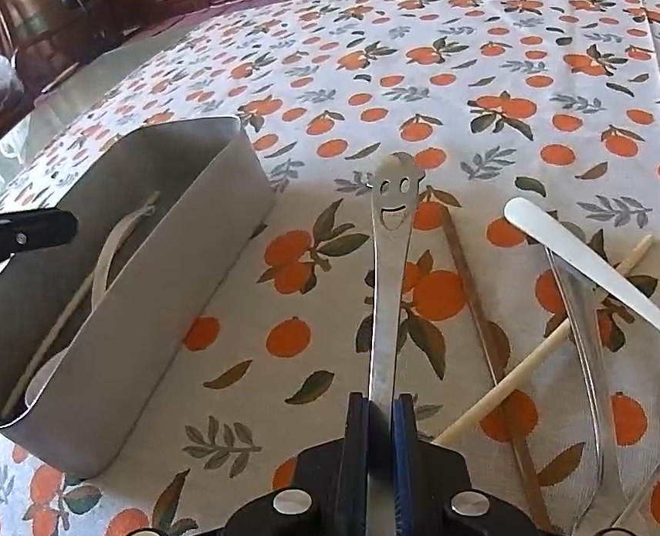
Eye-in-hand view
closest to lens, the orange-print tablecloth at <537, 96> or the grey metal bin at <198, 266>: The grey metal bin.
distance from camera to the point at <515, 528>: 7 cm.
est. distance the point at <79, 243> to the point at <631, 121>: 37 cm.
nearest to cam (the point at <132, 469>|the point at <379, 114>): The point at <132, 469>.
